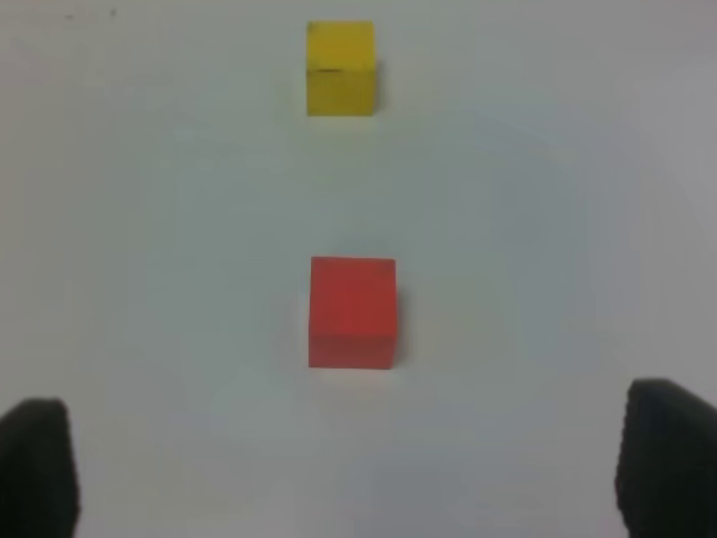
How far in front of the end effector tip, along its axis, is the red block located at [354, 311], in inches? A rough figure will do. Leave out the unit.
8
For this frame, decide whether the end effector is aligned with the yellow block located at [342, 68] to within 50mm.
Yes.
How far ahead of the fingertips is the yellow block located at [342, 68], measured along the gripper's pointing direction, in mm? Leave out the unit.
350
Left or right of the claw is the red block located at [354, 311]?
right
